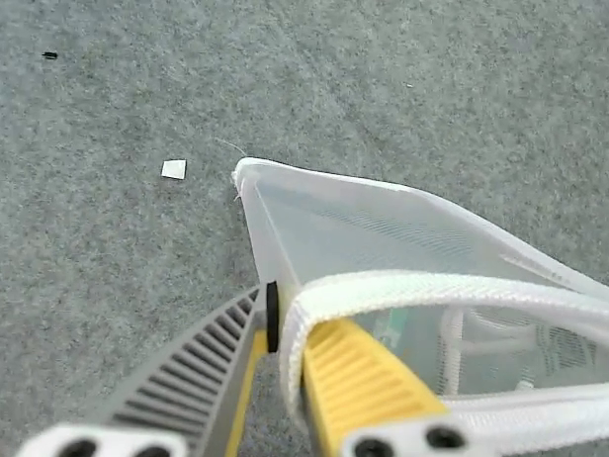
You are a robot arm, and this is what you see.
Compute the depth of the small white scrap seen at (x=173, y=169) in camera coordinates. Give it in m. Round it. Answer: 0.30
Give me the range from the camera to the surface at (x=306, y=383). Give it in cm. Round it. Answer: 11
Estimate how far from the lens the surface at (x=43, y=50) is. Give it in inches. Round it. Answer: 11
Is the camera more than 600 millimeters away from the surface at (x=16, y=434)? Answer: no
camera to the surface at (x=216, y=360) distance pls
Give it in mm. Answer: 98
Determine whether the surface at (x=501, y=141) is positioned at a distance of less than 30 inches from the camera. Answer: yes
